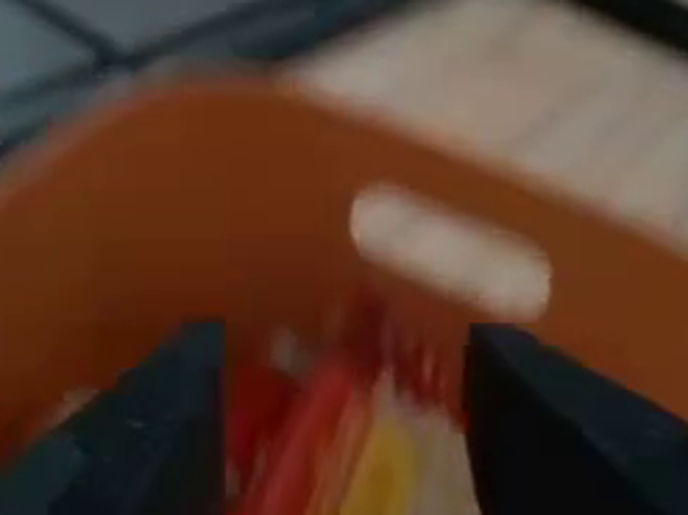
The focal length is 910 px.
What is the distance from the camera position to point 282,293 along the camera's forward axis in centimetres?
28.2

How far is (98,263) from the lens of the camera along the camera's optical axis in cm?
23.5

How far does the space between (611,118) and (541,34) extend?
109 mm

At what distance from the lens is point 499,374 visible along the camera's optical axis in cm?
9.2

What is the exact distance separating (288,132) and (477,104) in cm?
30.7

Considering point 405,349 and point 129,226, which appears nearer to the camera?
point 129,226

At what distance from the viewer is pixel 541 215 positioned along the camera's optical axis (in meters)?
0.258

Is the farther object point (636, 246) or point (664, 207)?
point (664, 207)

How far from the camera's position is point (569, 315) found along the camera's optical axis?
0.872ft

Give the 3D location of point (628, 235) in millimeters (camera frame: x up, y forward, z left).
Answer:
(6, 252, -77)

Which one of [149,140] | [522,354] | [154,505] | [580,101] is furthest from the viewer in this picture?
[580,101]

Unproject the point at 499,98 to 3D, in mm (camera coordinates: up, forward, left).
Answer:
(98, 561, -95)

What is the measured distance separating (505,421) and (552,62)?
564 mm

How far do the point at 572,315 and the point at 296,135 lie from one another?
9.5cm

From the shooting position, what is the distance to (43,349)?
222 mm

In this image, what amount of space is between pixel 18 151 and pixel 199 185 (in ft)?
0.516

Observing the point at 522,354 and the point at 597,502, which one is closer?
the point at 597,502

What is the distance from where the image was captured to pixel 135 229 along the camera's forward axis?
0.800ft

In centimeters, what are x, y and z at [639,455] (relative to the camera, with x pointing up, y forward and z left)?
(-1.5, 7.3, -2.3)

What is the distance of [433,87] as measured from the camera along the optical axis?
1.804 ft

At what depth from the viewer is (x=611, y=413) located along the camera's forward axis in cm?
8.1

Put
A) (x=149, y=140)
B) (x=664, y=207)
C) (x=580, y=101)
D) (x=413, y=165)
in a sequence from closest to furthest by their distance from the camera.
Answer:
(x=149, y=140) < (x=413, y=165) < (x=664, y=207) < (x=580, y=101)
